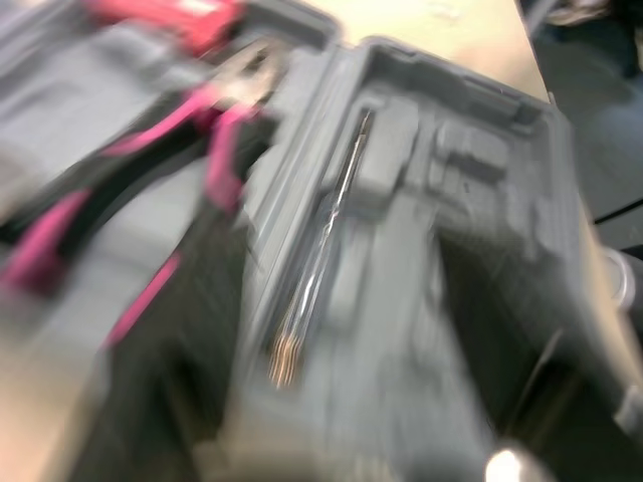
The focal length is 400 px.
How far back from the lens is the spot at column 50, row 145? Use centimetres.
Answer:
Around 15.0 centimetres.
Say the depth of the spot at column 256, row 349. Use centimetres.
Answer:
Around 12.8 centimetres.
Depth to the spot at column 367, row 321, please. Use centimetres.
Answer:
Around 14.3 centimetres.
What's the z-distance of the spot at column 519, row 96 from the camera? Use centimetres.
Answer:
Around 20.5 centimetres.
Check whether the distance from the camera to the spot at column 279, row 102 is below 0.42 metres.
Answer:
Yep.
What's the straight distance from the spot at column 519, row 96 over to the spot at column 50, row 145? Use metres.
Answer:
Around 0.219 metres.
